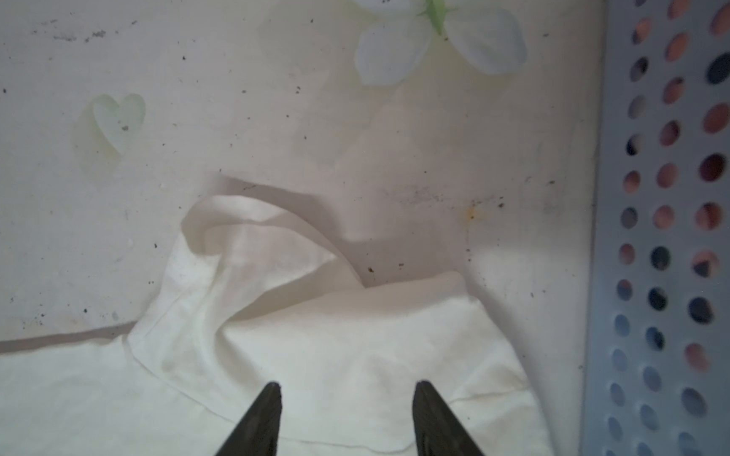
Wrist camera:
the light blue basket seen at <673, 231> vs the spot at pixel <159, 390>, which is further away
the spot at pixel <159, 390>

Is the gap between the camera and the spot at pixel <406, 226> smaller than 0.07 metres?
no

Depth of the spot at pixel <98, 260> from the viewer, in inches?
6.3 inches

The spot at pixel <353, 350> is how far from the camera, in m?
0.144 metres

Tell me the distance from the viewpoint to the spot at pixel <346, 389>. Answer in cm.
14.8 centimetres

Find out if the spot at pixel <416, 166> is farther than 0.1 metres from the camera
yes

